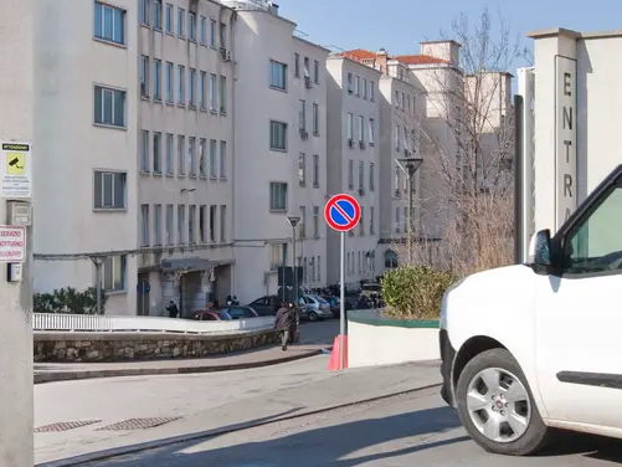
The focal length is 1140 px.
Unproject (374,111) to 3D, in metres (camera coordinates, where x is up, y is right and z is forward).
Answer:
(8.12, 4.20, 75.97)

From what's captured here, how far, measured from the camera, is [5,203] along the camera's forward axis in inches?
292

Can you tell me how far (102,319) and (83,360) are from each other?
57.0 inches

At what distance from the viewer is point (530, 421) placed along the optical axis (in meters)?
7.94

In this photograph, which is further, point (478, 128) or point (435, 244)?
point (478, 128)

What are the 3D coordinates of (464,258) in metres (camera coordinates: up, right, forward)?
(-0.62, 3.77, 28.19)

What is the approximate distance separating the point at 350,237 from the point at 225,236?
18.2 m

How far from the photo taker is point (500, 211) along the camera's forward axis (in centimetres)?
2925

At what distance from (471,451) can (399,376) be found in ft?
19.7

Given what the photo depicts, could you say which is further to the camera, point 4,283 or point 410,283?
point 410,283

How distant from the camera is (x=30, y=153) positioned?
294 inches

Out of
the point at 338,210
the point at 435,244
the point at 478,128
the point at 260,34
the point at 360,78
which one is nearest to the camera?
the point at 338,210

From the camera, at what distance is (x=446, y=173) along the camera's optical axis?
41828 mm

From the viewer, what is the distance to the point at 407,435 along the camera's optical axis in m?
9.58

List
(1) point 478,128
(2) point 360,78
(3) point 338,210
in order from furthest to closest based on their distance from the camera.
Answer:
(2) point 360,78
(1) point 478,128
(3) point 338,210

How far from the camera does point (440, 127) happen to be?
232 feet

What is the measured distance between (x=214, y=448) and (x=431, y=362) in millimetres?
7561

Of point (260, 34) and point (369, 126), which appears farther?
point (369, 126)

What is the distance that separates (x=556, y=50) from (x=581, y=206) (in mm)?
5581

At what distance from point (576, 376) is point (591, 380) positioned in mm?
122

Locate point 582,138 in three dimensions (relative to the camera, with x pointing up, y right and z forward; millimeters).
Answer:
(1103, 3152, 13360)

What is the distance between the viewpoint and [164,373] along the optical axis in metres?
31.9

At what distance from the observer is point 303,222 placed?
63.0 m
